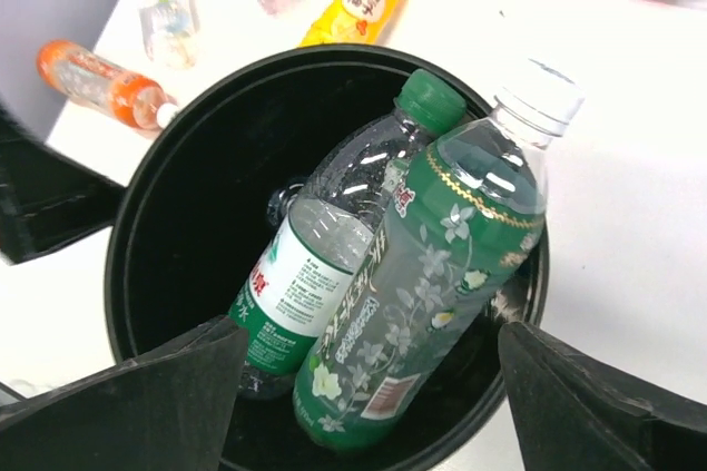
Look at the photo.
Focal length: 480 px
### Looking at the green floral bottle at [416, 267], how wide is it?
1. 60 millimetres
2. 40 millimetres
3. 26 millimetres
1

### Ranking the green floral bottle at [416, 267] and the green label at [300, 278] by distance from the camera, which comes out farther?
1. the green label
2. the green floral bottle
1

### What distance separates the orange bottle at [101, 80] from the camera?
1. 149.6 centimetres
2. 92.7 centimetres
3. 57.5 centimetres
3

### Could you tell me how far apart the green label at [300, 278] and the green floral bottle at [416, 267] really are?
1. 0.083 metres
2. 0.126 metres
1

